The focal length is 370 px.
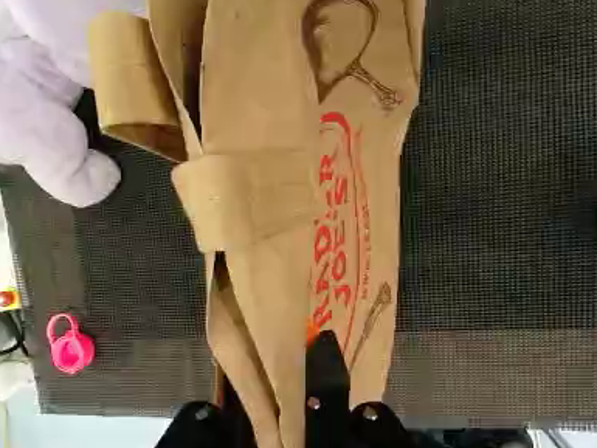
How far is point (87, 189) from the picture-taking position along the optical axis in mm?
461

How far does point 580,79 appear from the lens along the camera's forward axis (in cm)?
40.5

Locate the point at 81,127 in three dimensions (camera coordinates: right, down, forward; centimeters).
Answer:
(-25.9, -11.4, 44.3)

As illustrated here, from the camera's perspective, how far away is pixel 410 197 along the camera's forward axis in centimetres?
44.0

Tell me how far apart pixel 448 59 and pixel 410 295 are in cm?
26.9

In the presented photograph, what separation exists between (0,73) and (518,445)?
1.241 metres

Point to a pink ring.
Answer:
(67,346)

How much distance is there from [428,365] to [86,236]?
1.628ft

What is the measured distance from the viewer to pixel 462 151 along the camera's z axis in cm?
43.0

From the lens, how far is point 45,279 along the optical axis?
0.534m

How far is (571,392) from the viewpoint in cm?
41.5

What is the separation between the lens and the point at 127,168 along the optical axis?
0.504 metres

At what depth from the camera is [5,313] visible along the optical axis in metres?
0.788

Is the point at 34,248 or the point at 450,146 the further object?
the point at 34,248

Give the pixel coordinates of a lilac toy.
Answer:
(22, 89)

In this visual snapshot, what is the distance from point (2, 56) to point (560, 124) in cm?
58.0

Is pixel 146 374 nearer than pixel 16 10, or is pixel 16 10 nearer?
pixel 16 10

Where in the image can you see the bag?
(270, 89)

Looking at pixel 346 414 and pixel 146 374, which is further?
pixel 146 374

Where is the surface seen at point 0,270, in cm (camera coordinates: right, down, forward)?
(-58.7, 9.2, 69.7)
